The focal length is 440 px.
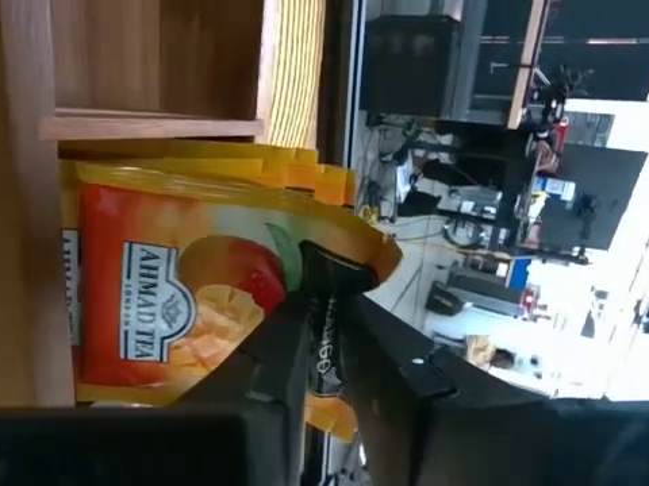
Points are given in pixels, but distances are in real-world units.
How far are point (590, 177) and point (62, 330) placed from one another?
2983 mm

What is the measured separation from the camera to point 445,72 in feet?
7.194

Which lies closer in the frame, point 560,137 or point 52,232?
point 52,232

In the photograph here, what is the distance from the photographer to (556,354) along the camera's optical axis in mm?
4565

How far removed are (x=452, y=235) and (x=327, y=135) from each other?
3384 millimetres

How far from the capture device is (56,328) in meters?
0.083

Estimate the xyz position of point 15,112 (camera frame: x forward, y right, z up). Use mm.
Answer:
(67, -50, 21)

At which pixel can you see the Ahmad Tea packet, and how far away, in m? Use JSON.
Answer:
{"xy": [180, 304], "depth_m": 0.098}

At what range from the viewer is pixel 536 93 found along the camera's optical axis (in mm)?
2610

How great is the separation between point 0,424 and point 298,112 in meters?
0.221

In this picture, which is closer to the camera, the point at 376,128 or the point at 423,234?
the point at 376,128

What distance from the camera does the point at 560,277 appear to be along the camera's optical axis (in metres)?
4.403

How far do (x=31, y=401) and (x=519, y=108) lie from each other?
2677 millimetres

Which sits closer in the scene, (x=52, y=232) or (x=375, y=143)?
(x=52, y=232)

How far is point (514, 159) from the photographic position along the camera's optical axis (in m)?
2.764

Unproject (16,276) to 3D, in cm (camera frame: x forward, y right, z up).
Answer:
(7.5, -5.6, -0.6)

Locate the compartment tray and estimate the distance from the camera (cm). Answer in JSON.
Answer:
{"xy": [153, 61], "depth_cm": 13.5}

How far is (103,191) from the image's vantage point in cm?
8.9

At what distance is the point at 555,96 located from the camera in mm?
2646
